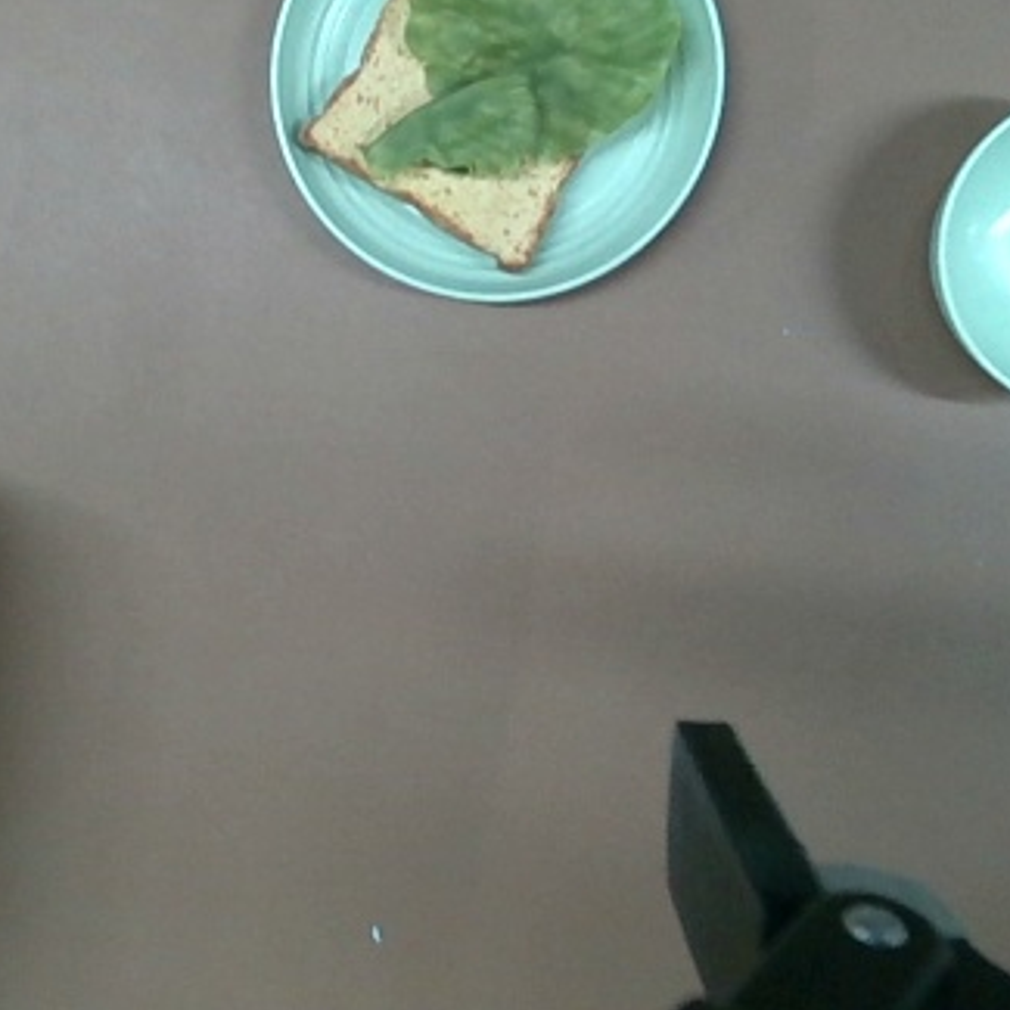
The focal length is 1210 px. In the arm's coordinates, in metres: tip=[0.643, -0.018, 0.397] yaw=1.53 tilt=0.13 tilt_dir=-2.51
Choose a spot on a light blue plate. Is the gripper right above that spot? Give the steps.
Light blue plate: pixel (626, 191)
Where the gripper would land: (442, 476)
Error right in the image ≈ 0.085 m
Error up in the image ≈ 0.129 m
Image right, in the arm's axes = (cos(yaw), sin(yaw)) = (cos(1.53), sin(1.53)) = (0.041, 0.999)
Image up, in the arm's axes = (-sin(yaw), cos(yaw)) = (-0.999, 0.041)
Move = error right * image right + error up * image up = 0.085 * (0.041, 0.999) + 0.129 * (-0.999, 0.041) = (-0.125, 0.090) m
New position = tip + move = (0.643, -0.018) + (-0.125, 0.090) = (0.518, 0.072) m
Distance to move = sqrt((-0.125)^2 + 0.090^2) = 0.154 m
Lined up (within 0.02 m)? 0.154 >= 0.02, so no
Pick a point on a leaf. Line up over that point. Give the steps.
Leaf: pixel (551, 7)
Where the gripper would land: (442, 476)
Error right in the image ≈ 0.052 m
Error up in the image ≈ 0.206 m
Image right, in the arm's axes = (cos(yaw), sin(yaw)) = (cos(1.53), sin(1.53)) = (0.041, 0.999)
Image up, in the arm's axes = (-sin(yaw), cos(yaw)) = (-0.999, 0.041)
Move = error right * image right + error up * image up = 0.052 * (0.041, 0.999) + 0.206 * (-0.999, 0.041) = (-0.204, 0.060) m
New position = tip + move = (0.643, -0.018) + (-0.204, 0.060) = (0.439, 0.042) m
Distance to move = sqrt((-0.204)^2 + 0.060^2) = 0.213 m
Lined up already (within 0.02 m)? 0.213 >= 0.02, so no
